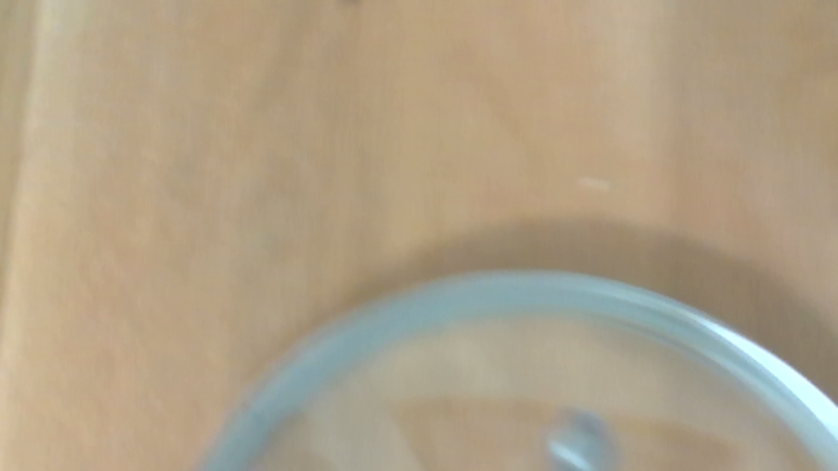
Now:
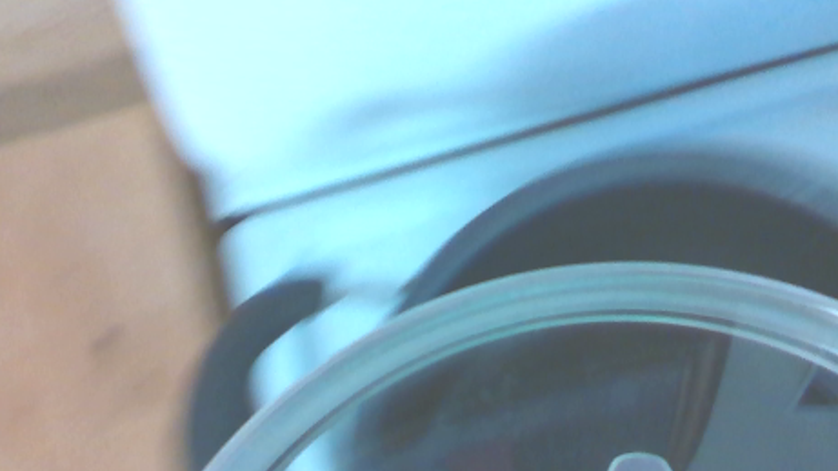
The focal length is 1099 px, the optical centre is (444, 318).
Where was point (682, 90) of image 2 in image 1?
out of view
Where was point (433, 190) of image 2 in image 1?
out of view
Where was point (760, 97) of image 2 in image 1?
out of view
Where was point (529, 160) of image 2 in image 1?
out of view
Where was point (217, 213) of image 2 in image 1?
out of view
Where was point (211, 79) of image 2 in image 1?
out of view
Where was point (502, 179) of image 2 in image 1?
out of view
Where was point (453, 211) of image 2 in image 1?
out of view
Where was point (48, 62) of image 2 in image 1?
out of view
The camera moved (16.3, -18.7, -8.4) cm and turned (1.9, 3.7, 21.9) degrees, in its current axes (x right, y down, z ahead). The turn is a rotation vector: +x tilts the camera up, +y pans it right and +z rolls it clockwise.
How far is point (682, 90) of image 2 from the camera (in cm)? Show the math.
In image 1: out of view, so can't triangulate
Depth ≈ 39.6 cm
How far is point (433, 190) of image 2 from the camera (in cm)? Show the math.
In image 1: out of view, so can't triangulate
Depth ≈ 38.7 cm
